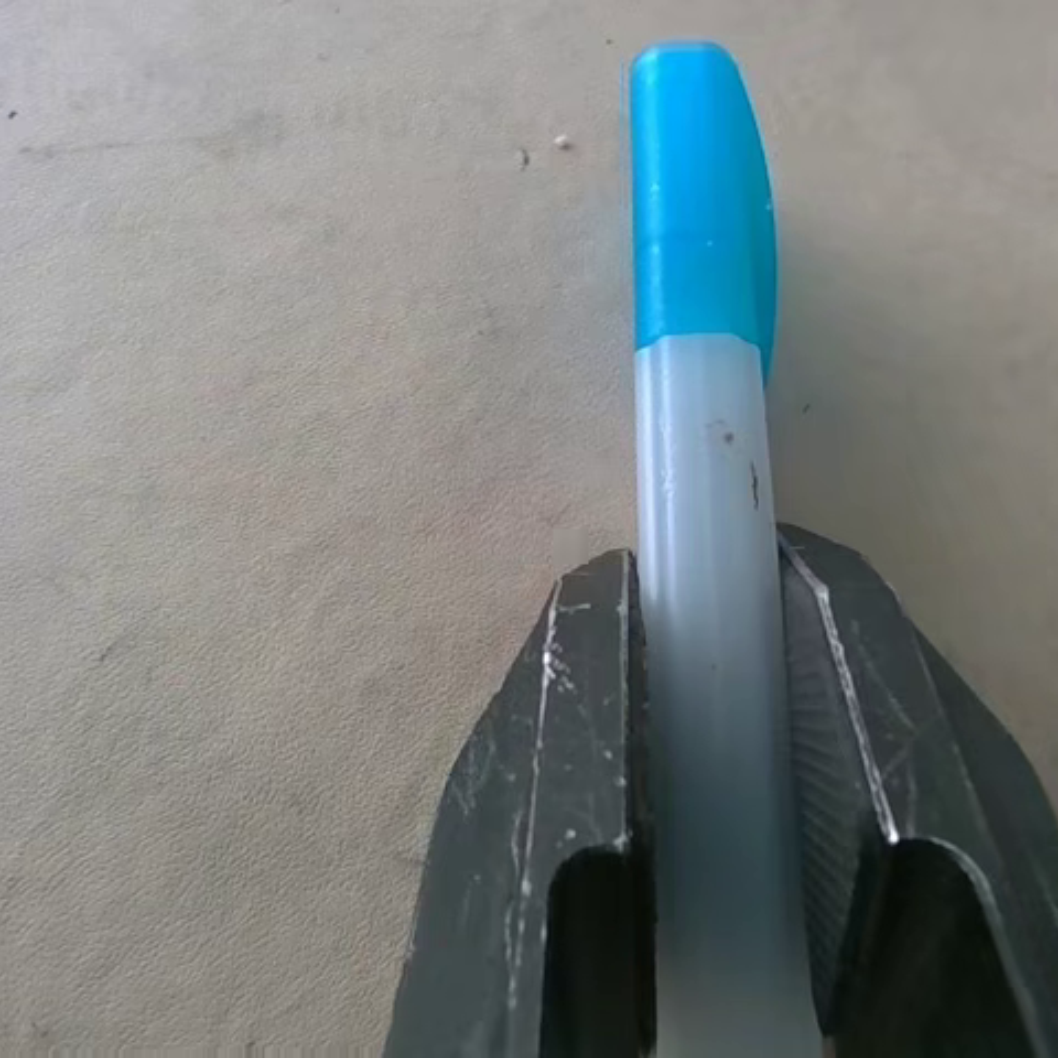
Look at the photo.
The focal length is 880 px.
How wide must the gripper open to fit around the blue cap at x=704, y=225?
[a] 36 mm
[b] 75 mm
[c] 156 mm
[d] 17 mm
d
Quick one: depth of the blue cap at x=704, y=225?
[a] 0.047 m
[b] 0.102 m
b
